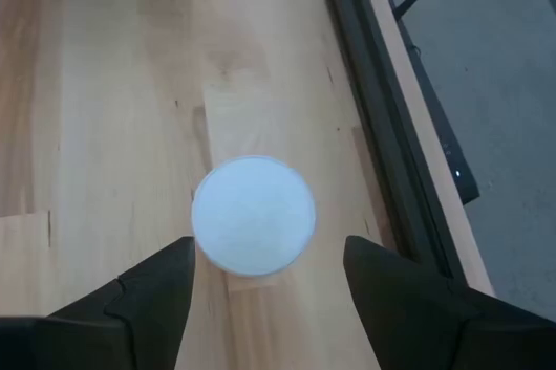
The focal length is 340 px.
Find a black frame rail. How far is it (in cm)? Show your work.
Pixel: (394, 136)
Edges: (372, 150), (416, 135)
Apparent span = sqrt((416 - 372)^2 + (150 - 135)^2) = 46 px
Actual span ≈ 2.5 cm
Depth = focal length * actual span / apparent span = 340 * 2.5 / 46 = 18.5 cm
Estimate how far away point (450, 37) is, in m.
1.344
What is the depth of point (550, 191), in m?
1.132
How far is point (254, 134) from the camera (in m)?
0.208
